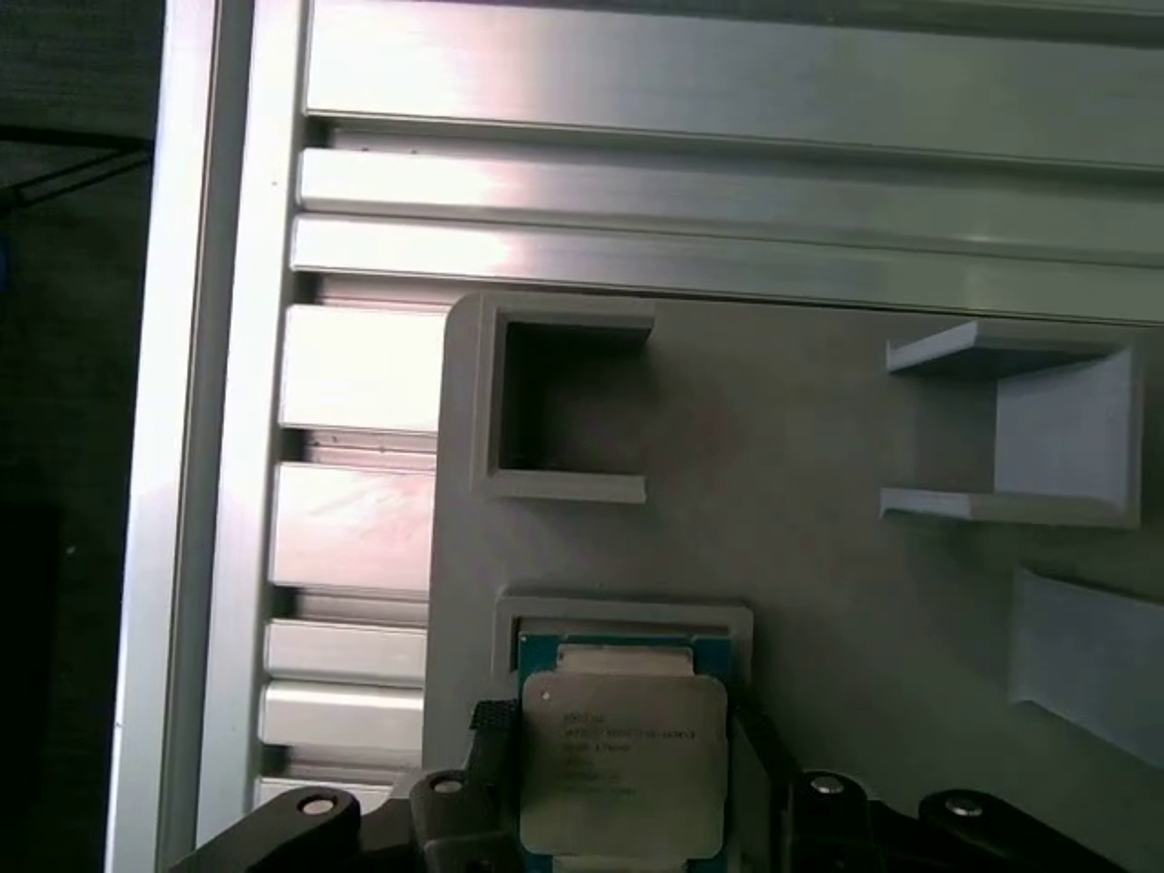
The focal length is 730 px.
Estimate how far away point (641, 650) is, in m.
0.156
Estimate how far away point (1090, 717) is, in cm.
15.0
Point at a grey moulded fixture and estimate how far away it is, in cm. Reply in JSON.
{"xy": [1041, 408], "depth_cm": 15.8}
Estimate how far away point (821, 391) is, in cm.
17.5
